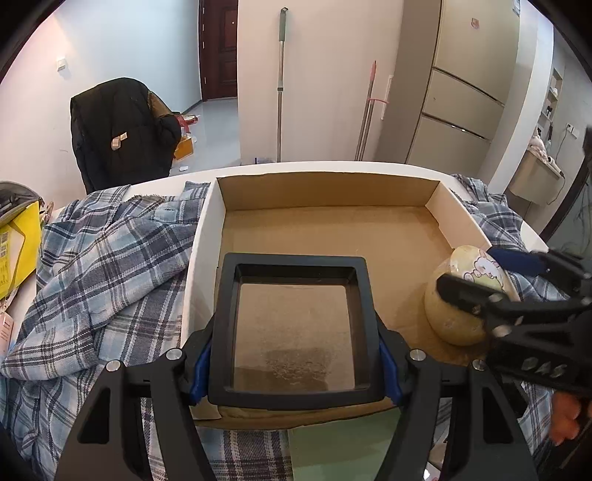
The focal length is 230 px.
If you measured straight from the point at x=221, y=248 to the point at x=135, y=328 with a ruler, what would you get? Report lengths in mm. 100mm
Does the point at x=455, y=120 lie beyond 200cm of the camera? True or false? false
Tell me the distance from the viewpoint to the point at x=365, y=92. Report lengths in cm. 112.4cm
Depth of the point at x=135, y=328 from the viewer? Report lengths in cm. 13.6cm
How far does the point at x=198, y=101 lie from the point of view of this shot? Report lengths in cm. 305.1cm
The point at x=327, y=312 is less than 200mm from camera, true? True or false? true
